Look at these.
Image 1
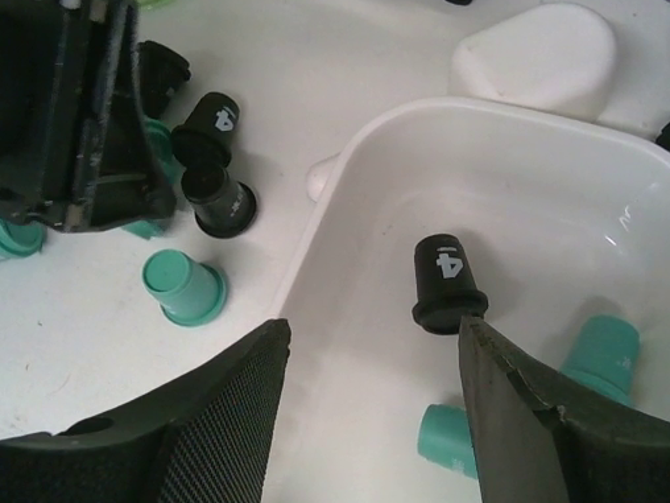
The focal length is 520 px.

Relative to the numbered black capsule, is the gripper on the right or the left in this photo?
Left

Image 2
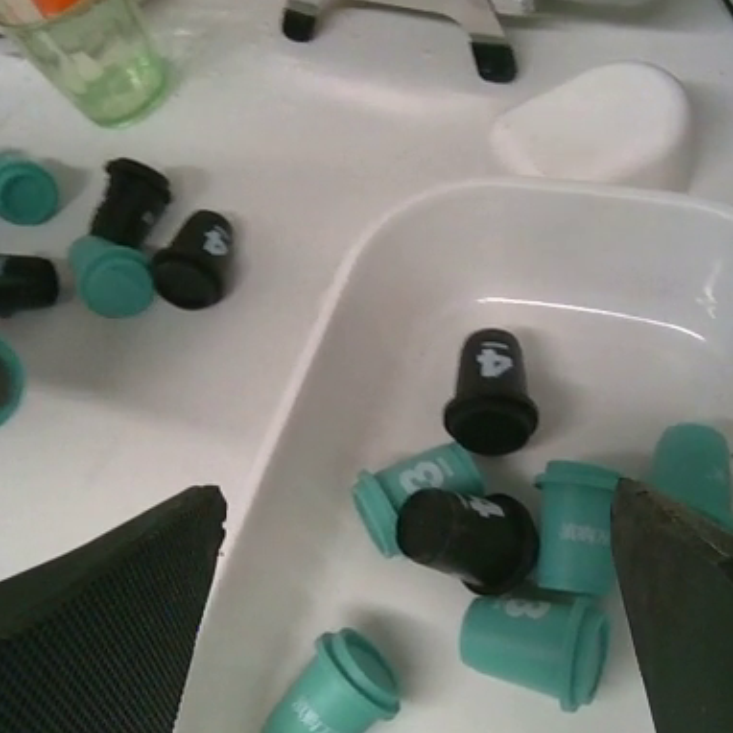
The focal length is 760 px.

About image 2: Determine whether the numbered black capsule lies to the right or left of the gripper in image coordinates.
Right

